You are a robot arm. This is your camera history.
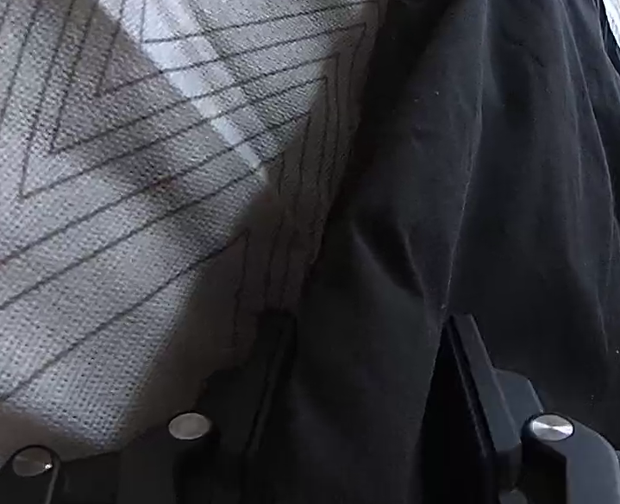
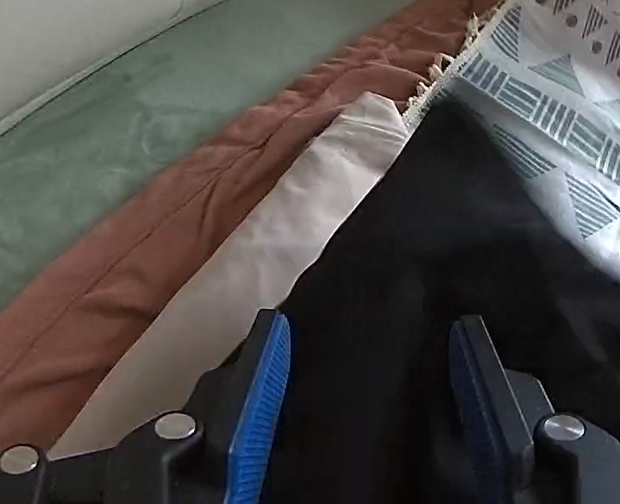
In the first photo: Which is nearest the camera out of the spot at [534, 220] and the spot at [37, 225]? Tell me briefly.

The spot at [37, 225] is in front.

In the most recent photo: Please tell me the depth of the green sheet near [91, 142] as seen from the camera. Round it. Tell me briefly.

37 cm from the camera.

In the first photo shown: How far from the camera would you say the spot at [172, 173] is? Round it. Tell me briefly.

10 cm, roughly.

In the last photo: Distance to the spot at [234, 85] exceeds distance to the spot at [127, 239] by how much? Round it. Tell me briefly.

Around 10 cm, I think.

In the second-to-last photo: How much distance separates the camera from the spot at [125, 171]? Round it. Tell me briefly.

Roughly 9 cm from the viewpoint.

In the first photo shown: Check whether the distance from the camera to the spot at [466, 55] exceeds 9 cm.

Yes

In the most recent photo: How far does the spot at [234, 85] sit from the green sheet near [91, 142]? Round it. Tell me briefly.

Best guess: 13 cm.

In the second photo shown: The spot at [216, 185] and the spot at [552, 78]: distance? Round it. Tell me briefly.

Roughly 36 cm in a straight line.

